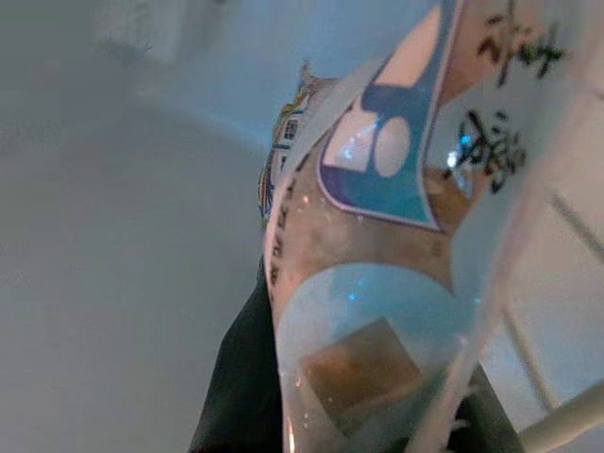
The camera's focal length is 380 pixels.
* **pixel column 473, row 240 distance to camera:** 3 inches
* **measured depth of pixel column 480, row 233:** 3 inches
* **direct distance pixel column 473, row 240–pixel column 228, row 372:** 2 inches
